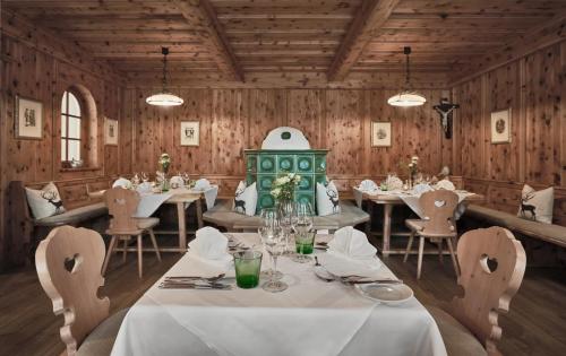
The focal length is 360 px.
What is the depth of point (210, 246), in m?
1.631
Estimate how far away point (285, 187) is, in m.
2.254
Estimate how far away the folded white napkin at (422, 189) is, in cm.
487.9
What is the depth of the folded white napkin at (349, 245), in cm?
166.8
